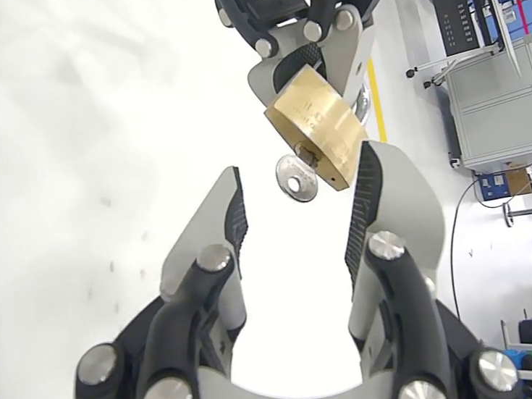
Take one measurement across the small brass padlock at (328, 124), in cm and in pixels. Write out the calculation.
True size ≈ 3.0 cm
Opposite edges: (298, 155), (348, 105)
Size in pixels = √((348 - 298)² + (155 - 105)²) = 71 px
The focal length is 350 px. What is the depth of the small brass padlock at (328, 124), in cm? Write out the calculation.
Depth = focal length · true size / size in pixels = 350 · 3.0 / 71 = 14.8 cm
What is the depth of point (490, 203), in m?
3.575
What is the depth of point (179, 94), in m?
0.332
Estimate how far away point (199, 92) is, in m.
0.349
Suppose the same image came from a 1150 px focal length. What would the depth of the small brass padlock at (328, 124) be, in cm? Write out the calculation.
Depth = focal length · true size / size in pixels = 1150 · 3.0 / 71 = 48.6 cm
